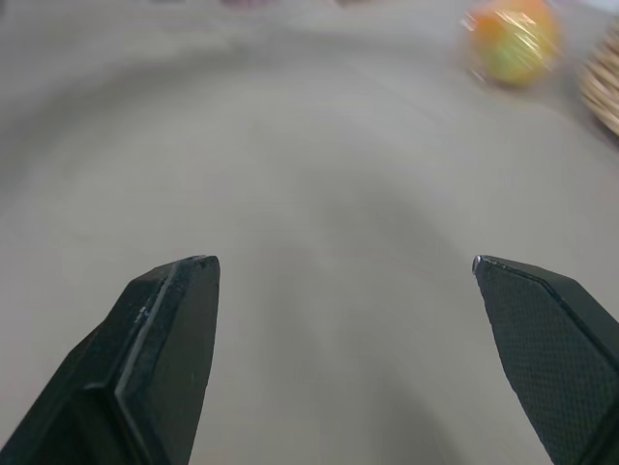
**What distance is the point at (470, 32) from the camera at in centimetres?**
34.3 cm

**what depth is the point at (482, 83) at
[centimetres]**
34.3 cm

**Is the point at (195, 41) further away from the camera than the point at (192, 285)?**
yes

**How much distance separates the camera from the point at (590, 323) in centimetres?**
6.3 cm

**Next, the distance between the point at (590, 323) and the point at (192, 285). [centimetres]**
7.3 cm

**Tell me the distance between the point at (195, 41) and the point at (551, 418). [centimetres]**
41.7 cm

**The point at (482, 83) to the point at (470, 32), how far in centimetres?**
4.8 cm

